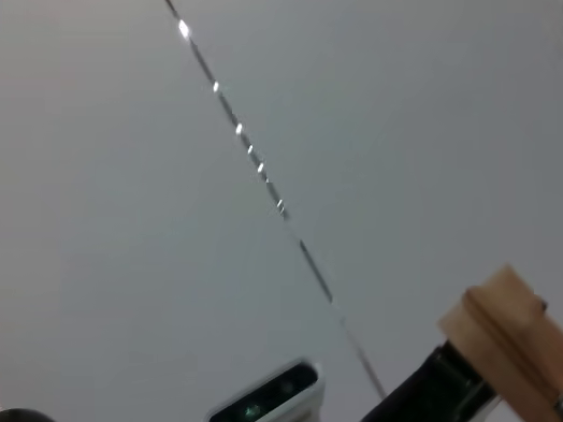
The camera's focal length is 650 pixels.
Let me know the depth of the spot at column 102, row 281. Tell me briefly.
Maybe 73.7 centimetres.
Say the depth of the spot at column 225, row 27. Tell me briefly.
Somewhere near 75.0 centimetres.
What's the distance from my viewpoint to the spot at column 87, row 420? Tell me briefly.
Maybe 72.8 centimetres.
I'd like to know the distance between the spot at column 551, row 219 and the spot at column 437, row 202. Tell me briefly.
approx 12.2 centimetres
